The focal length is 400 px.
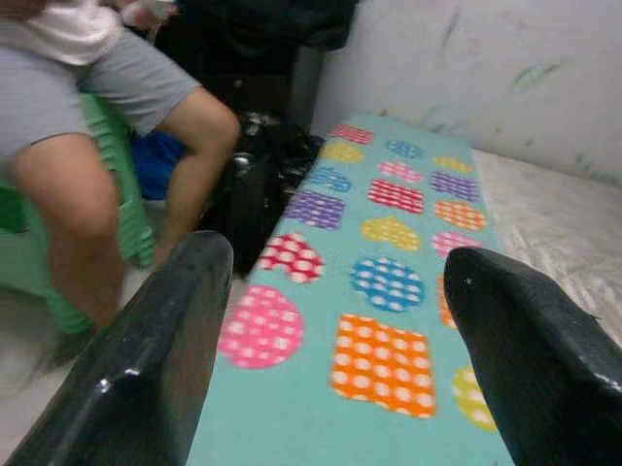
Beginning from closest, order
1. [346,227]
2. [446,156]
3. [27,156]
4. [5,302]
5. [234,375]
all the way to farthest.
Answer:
[234,375] → [27,156] → [346,227] → [5,302] → [446,156]

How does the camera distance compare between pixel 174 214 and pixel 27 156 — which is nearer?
pixel 27 156

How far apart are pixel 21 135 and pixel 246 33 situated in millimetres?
618

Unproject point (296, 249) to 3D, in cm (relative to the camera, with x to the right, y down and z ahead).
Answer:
(-3.0, 2.3, 63.9)

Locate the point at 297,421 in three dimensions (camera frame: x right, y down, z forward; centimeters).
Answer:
(-1.8, 19.0, 39.9)

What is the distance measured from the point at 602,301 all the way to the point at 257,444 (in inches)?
26.98

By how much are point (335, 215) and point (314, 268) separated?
18.3 centimetres

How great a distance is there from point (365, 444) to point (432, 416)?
9.1 centimetres

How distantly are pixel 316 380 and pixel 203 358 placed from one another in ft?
1.28

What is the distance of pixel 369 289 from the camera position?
596 mm

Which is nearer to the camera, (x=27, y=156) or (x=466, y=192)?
(x=27, y=156)

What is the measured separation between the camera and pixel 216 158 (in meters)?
0.90

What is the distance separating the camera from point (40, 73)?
61.3 centimetres

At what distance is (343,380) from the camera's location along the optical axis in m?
0.45

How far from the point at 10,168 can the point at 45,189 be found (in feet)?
0.19

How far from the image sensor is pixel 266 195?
3.249 feet

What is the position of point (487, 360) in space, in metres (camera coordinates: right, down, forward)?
(0.036, 0.026, 0.082)

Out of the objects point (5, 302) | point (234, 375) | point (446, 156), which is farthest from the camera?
point (446, 156)

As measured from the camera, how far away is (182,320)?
6.5 cm

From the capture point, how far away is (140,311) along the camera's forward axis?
64 mm

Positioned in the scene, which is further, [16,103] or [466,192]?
[466,192]

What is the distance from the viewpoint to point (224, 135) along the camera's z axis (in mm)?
885

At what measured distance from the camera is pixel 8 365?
0.80 m
